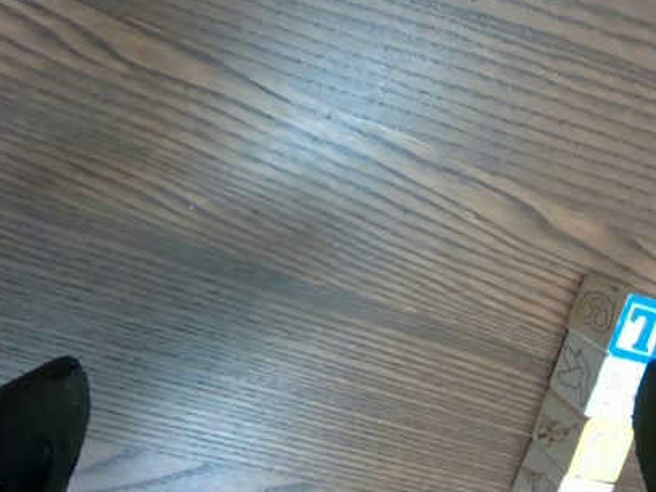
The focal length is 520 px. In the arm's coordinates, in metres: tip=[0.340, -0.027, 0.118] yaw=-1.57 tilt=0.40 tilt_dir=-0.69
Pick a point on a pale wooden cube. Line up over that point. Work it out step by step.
Pale wooden cube: at (586, 444)
Where the gripper would land: (271, 239)
Offset right in the image ≈ 0.140 m
Offset up in the image ≈ -0.097 m
Image right, in the arm's axes = (cos(yaw), sin(yaw)) = (cos(-1.57), sin(-1.57)) = (0.001, -1.000)
Image up, in the arm's axes = (-sin(yaw), cos(yaw)) = (1.000, 0.001)
Move = offset right * image right + offset up * image up = 0.140 * (0.001, -1.000) + (-0.097) * (1.000, 0.001) = (-0.097, -0.140) m
New position = tip + move = (0.340, -0.027) + (-0.097, -0.140) = (0.243, -0.167) m
Distance to move = sqrt((-0.097)^2 + (-0.140)^2) = 0.170 m
Lined up to begin with (within 0.02 m)? 0.170 >= 0.02, so no
